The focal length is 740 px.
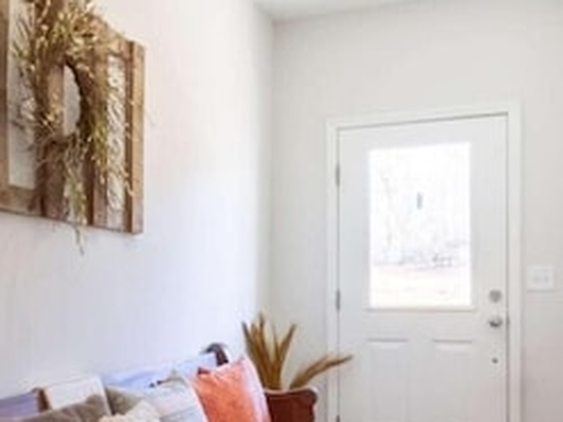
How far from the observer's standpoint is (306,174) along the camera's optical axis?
4.48m

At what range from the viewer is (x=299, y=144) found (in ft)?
14.8

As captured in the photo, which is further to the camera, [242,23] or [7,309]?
[242,23]

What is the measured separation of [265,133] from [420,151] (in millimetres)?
870

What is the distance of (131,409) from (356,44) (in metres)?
2.92

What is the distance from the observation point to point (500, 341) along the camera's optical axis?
4.13 metres

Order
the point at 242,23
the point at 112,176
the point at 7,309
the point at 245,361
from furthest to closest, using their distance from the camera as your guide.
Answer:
the point at 242,23
the point at 245,361
the point at 112,176
the point at 7,309

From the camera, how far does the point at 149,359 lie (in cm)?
283

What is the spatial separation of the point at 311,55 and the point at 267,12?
14.0 inches

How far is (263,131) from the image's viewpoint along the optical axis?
4.40m

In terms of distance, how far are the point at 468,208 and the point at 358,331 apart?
0.89 m

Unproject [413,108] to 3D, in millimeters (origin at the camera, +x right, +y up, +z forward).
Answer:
(698, 549, 4337)

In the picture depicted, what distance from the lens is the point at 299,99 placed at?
4.53 m

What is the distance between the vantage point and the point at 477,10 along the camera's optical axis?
431cm

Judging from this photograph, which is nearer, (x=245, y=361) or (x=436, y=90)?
(x=245, y=361)

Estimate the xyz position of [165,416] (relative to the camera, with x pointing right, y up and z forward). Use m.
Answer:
(-0.36, -0.64, 2.25)

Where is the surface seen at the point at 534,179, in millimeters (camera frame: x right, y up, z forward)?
(1285, 148, 4172)

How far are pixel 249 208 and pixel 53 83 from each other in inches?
80.4

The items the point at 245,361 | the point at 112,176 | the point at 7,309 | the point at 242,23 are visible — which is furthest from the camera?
the point at 242,23

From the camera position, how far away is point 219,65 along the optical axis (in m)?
3.74

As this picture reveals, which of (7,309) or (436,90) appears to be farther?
(436,90)

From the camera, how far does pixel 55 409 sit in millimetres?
1957

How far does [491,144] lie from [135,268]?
2264 millimetres
